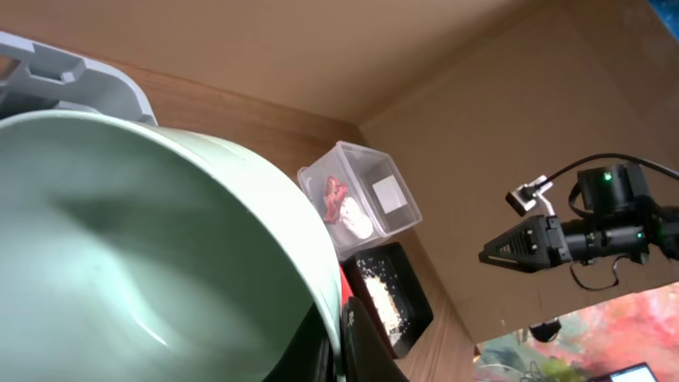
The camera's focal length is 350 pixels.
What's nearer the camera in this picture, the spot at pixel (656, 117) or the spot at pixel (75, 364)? the spot at pixel (75, 364)
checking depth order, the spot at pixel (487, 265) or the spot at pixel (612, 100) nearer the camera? the spot at pixel (612, 100)
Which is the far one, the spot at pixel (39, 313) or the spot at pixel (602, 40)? the spot at pixel (602, 40)
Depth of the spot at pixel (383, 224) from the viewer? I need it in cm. around 83.0 centimetres
